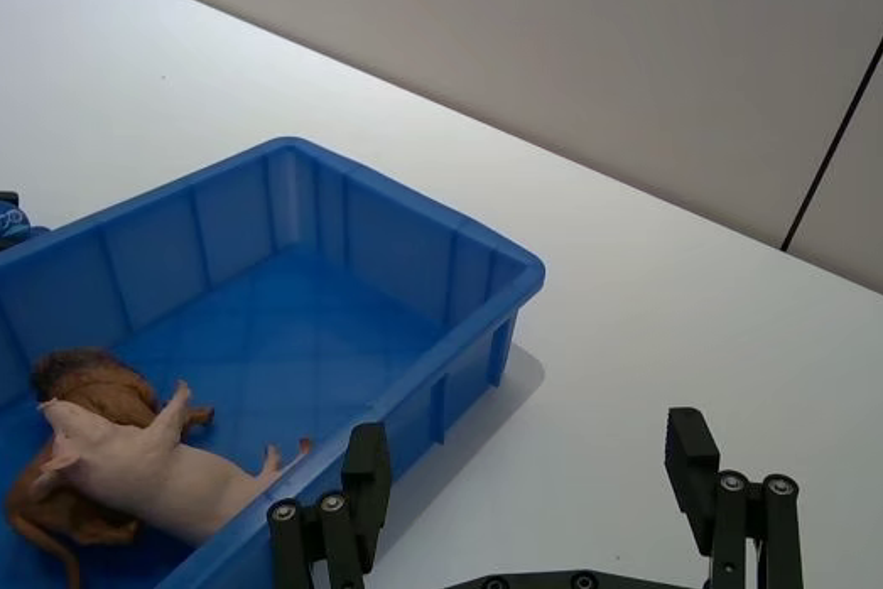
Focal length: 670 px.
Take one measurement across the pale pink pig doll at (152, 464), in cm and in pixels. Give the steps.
True size ≈ 5.5 cm
Opposite edges: (135, 515), (182, 383)
Apparent size = √((182 - 135)² + (515 - 383)²) = 140 px
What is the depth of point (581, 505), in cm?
29.9
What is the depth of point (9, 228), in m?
0.337
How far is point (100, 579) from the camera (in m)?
0.244
